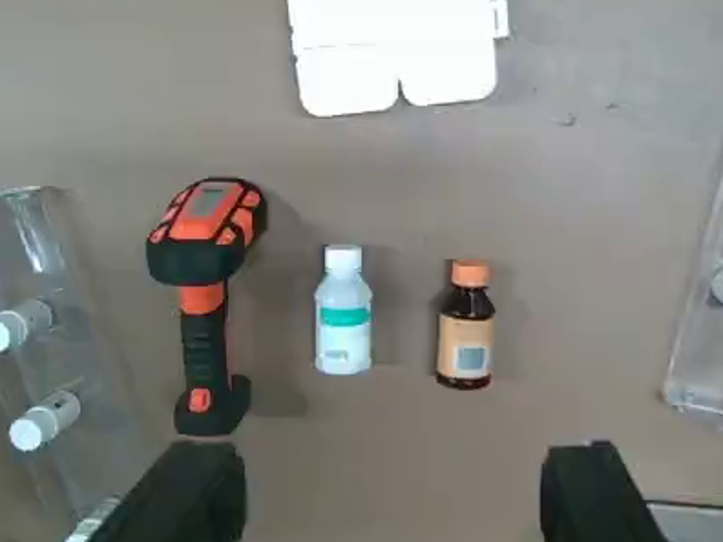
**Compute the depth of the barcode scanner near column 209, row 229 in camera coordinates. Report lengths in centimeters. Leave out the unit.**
50.4

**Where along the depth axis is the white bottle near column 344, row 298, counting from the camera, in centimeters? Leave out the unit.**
55.1

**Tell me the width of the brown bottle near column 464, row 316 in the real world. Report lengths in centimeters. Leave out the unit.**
4.2

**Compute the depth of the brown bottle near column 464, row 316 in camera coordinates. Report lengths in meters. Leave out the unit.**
0.552

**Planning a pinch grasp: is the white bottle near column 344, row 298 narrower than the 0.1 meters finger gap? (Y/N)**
Y.

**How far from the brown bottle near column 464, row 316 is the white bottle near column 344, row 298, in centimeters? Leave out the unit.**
9.5

